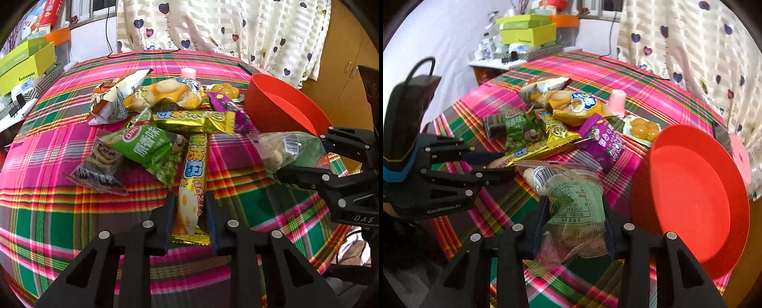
### In this picture, how far from the camera is the yellow bag at (170,94)?
~0.144 metres

### So how far away from us is the surface at (258,190) in this picture?
~0.146 metres

### Depth reading at the long gold bar at (193,180)?
~0.121 metres

### What is the distance between the camera and the dark wrapped biscuit pack at (99,166)?
~0.109 metres

### Compute the depth of the surface at (261,86) in camera coordinates.
~0.280 metres

### distance the green pack at (147,147) and the yellow bag at (170,94)
~0.066 metres

### How far does the green pack at (147,147) lie from the point of view of this shot?
~0.118 metres

### What's the camera's distance to the surface at (201,254)?
~0.102 metres

